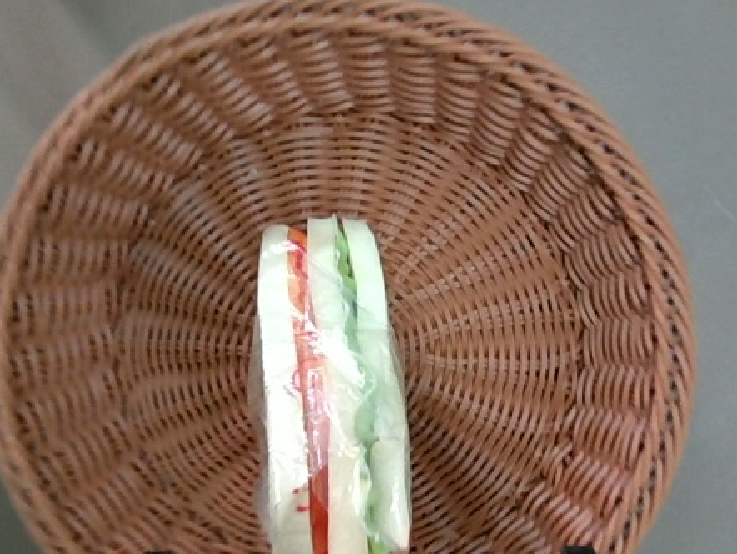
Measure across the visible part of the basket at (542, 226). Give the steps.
Physical span: about 28.2 cm
Edges: (40, 143), (635, 546)
Span in the image = sqrt((635 - 40)^2 + (546 - 143)^2) = 719 px
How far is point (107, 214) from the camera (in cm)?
28.0
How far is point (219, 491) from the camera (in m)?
0.31
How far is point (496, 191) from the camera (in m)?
0.29
